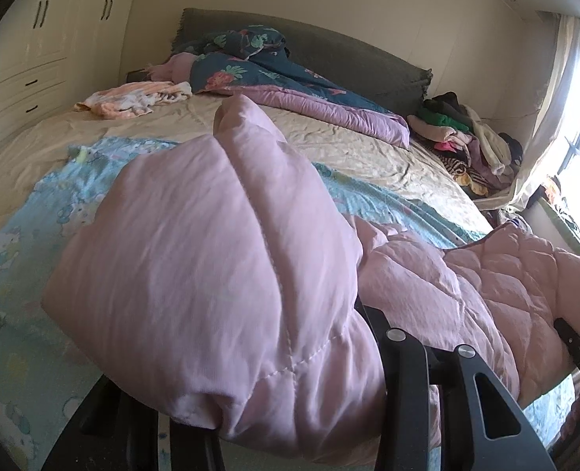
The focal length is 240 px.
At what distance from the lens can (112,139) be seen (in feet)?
1.590

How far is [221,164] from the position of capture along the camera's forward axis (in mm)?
75

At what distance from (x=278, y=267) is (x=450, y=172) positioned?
181.9cm

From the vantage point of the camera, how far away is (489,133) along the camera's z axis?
4.419ft

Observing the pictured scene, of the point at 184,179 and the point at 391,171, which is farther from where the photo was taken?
the point at 391,171

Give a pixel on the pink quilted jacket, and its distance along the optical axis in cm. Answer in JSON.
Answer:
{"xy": [227, 263], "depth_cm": 6.3}

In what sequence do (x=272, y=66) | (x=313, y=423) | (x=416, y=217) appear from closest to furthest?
(x=313, y=423) → (x=416, y=217) → (x=272, y=66)

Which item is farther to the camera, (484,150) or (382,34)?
(382,34)

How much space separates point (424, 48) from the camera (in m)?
1.490

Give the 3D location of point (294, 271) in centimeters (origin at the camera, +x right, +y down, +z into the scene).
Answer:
(0.1, 1.0, 6.6)

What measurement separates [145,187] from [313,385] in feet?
0.260

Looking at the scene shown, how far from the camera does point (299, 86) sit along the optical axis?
1.096 meters

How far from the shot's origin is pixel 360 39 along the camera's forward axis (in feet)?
5.033

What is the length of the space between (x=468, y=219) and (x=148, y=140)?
1.053 m

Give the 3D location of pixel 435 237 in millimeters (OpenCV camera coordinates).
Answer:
(352, 7, 516)

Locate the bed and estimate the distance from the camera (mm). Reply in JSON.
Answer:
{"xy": [338, 145], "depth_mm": 835}

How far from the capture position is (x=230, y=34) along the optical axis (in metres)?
1.043

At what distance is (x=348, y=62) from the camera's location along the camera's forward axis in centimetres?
152.4
